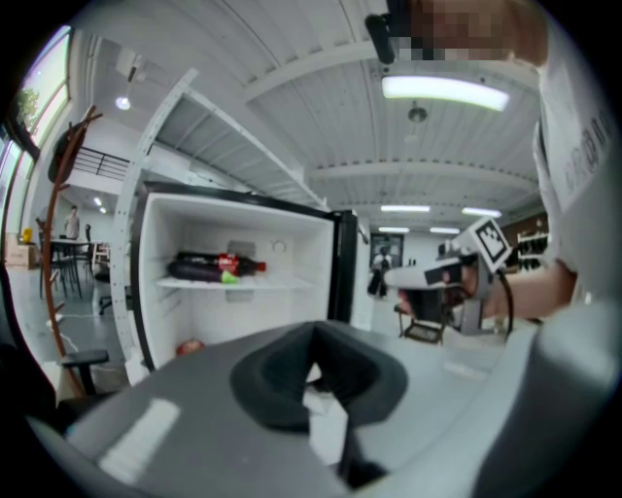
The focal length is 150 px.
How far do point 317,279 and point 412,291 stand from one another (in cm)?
22.0

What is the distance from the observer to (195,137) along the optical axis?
665 mm

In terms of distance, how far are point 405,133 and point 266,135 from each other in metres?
1.846

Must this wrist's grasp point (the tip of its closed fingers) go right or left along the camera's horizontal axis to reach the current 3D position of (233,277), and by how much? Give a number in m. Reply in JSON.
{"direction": "left", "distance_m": 0.172}

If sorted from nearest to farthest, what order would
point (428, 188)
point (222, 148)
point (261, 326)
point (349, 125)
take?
point (261, 326), point (222, 148), point (349, 125), point (428, 188)

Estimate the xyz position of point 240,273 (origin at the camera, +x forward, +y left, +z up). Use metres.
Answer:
(0.360, 0.187, -0.066)

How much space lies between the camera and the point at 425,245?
4839 mm

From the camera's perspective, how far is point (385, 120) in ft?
4.429

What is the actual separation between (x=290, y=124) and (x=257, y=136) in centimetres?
47.7

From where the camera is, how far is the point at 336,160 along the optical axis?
2.377 m

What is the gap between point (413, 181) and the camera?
2.581m

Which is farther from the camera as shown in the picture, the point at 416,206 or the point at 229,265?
the point at 416,206

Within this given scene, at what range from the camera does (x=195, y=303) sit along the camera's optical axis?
0.355 meters

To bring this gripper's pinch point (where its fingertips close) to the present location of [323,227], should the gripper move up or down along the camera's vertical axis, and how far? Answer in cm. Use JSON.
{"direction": "up", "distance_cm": 10.6}

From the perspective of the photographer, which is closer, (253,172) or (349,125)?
(253,172)

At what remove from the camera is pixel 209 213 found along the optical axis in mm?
270

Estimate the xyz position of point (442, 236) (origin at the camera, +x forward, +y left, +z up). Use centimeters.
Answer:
(456.6, -506.5, 45.8)

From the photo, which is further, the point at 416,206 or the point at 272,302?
the point at 416,206

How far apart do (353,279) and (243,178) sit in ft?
4.748

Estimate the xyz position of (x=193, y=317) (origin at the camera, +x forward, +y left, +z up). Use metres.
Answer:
(0.348, 0.356, -0.208)

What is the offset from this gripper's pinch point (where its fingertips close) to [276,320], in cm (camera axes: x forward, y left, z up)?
(36.4, 13.1, -19.7)

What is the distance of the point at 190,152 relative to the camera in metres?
0.800

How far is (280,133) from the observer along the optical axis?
5.447 feet

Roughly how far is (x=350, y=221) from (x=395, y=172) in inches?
102.93

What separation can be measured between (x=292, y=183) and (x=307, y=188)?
213 millimetres

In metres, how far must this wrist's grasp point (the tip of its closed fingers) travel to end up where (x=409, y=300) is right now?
0.152

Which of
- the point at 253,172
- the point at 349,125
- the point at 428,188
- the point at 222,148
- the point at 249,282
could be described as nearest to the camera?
the point at 249,282
